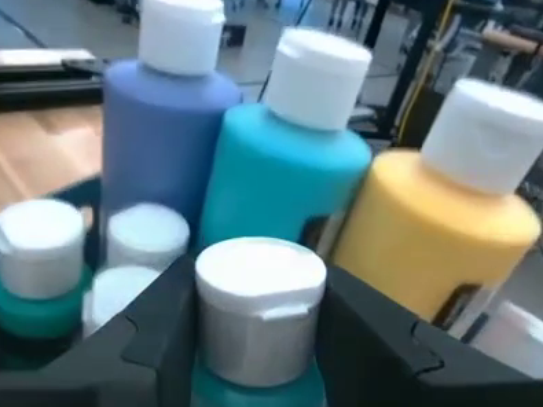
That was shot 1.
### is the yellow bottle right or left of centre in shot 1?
Right.

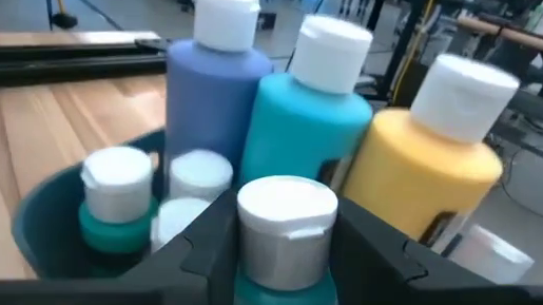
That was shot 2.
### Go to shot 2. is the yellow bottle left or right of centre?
Right.

